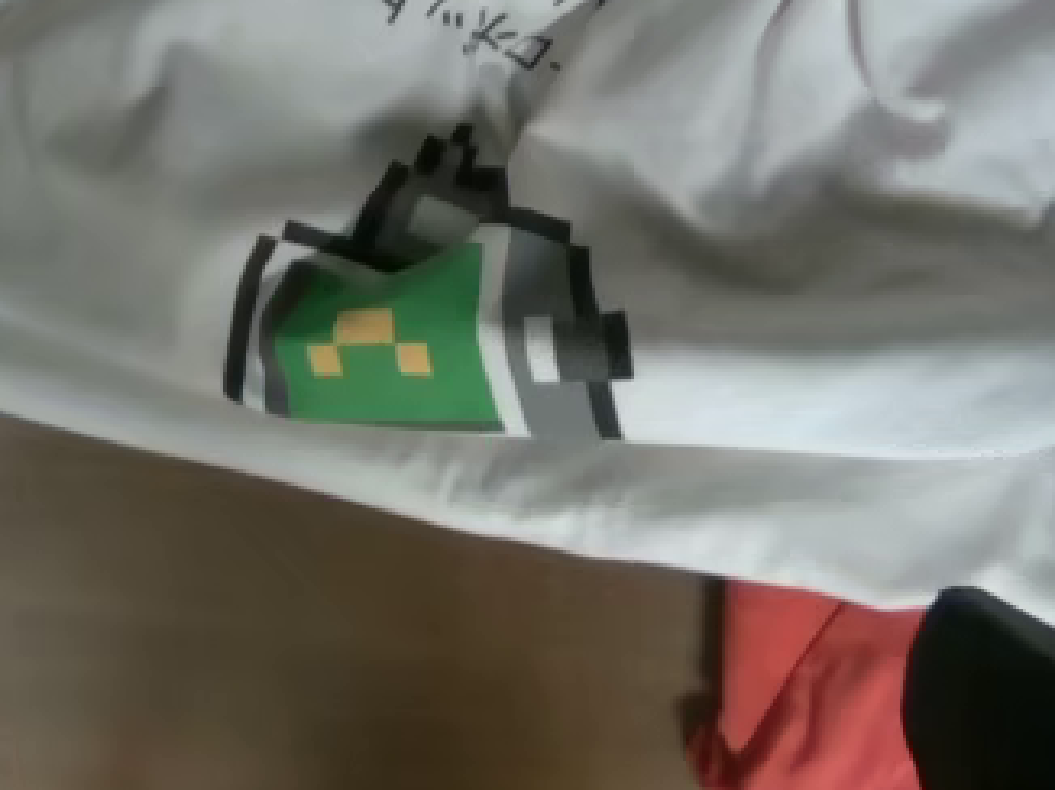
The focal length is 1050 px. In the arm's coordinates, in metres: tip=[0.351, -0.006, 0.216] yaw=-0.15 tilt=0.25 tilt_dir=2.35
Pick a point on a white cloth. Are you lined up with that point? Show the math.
White cloth: pixel (985, 276)
Where the gripper would land: (580, 166)
Offset right in the picture ≈ 0.106 m
Offset up in the picture ≈ -0.019 m
Picture right, in the arm's axes = (cos(yaw), sin(yaw)) = (cos(-0.15), sin(-0.15)) = (0.989, -0.149)
Picture up, in the arm's axes = (-sin(yaw), cos(yaw)) = (0.149, 0.989)
Move = offset right × picture right + offset up × picture up = 0.106 × (0.989, -0.149) + (-0.019) × (0.149, 0.989) = (0.102, -0.035) m
Target = tip + move = (0.351, -0.006) + (0.102, -0.035) = (0.453, -0.041) m
Length of the move = √(0.102² + (-0.035)²) = 0.108 m
Lined up (within 0.02 m)? 0.108 ≥ 0.02, so no
